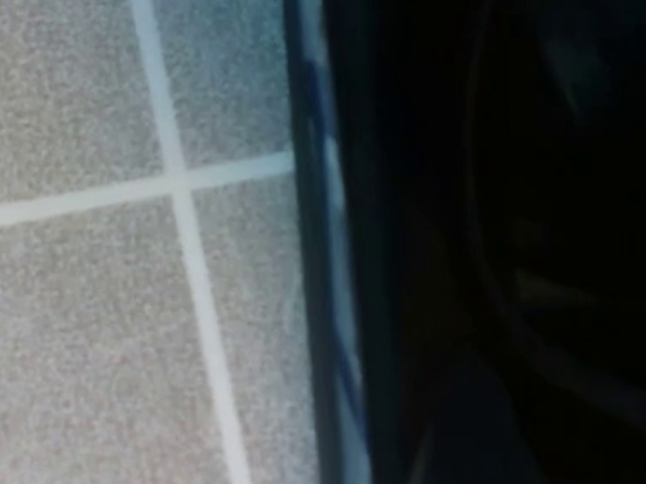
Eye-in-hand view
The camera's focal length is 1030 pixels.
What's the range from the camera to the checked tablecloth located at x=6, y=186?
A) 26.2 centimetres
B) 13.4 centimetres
B
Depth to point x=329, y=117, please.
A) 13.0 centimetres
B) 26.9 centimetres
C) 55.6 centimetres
A
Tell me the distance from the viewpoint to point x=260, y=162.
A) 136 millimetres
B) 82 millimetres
A
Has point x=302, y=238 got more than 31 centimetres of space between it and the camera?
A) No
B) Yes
A
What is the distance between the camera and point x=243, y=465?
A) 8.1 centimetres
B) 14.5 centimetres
B
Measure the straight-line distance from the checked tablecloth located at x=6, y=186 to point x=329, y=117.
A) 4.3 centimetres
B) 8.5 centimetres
A
